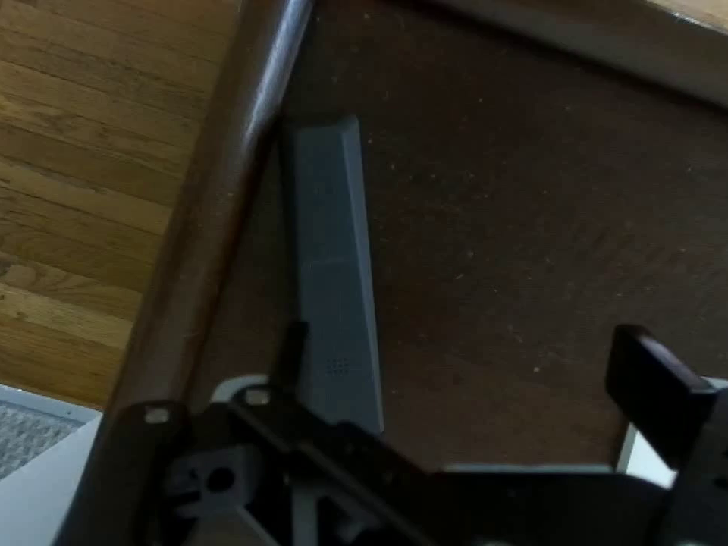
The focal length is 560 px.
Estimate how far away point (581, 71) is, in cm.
32.3
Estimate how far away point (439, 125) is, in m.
0.321
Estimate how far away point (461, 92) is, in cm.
32.1
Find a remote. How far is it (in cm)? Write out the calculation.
Location: (336, 258)
Opposite edges: (296, 280), (371, 274)
Span in pixels = √((371 − 296)² + (280 − 274)²) = 75 px
Physical span ≈ 4.0 cm
Depth = focal length × physical span ÷ span in pixels = 560 × 4.0 ÷ 75 = 29.9 cm
